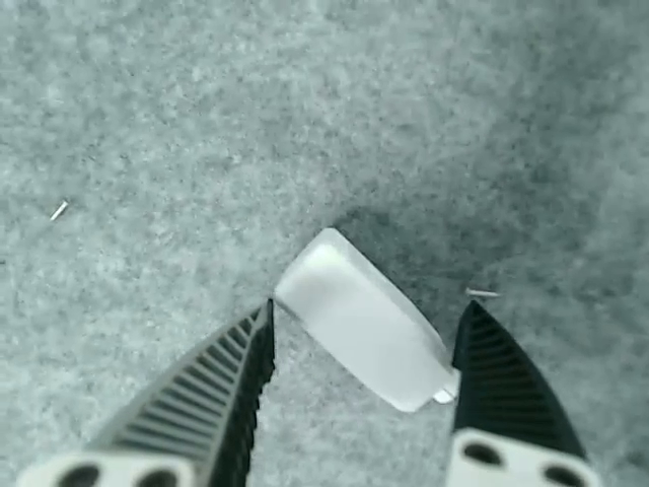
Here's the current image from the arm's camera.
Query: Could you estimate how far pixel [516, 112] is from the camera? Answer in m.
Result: about 0.125 metres
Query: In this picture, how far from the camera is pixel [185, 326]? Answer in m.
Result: about 0.138 metres
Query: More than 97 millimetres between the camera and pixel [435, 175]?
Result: yes
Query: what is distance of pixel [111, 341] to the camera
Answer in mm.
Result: about 140 millimetres
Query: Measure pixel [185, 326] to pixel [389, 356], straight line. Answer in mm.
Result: about 62 millimetres
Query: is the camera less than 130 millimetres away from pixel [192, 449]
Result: yes
